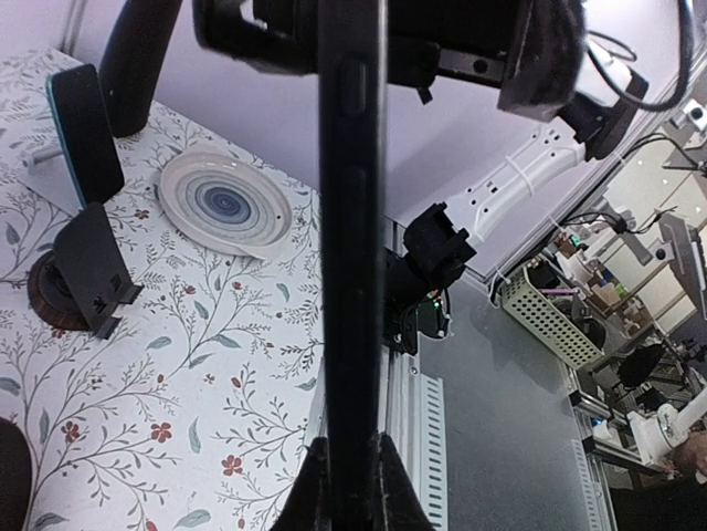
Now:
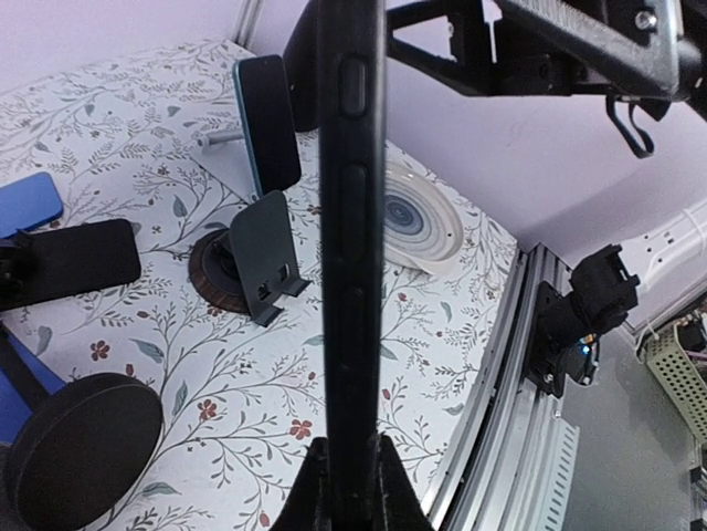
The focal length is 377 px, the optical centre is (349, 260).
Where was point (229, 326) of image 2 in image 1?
[74, 345]
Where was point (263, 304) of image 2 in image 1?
[101, 317]
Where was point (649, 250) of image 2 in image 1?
[473, 202]
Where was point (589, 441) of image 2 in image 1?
[455, 390]
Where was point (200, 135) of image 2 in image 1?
[25, 155]
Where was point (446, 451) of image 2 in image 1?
[308, 426]
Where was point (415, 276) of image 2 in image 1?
[248, 262]
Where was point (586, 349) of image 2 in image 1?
[436, 304]
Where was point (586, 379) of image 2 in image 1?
[440, 333]
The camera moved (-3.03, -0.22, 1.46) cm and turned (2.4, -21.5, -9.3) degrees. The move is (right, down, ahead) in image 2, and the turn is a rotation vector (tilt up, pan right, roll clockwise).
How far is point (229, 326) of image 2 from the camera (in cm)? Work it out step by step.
Same point in image 1: (74, 345)
Lens distortion: too large to triangulate
Depth: about 30.3 cm
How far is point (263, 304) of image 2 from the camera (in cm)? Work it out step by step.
Same point in image 1: (101, 317)
Lens distortion: too large to triangulate
Depth: about 31.3 cm
